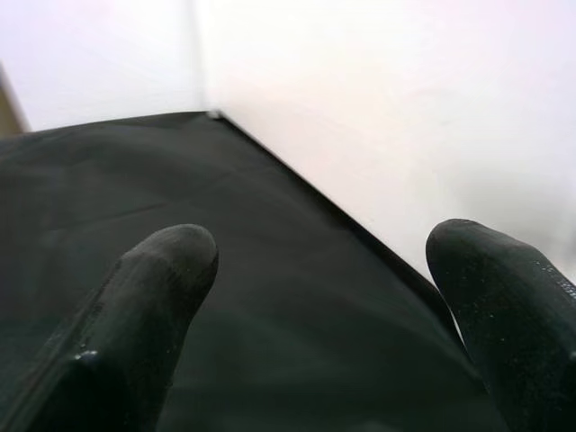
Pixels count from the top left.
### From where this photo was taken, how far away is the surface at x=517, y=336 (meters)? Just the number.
0.066

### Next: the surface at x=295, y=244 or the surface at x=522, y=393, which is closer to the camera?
surface at x=522, y=393

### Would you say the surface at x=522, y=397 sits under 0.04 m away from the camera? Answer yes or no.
no

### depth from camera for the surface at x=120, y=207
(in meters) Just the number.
0.292

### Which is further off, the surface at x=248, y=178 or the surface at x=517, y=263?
surface at x=248, y=178

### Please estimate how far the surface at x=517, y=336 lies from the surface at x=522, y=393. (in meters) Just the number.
0.010

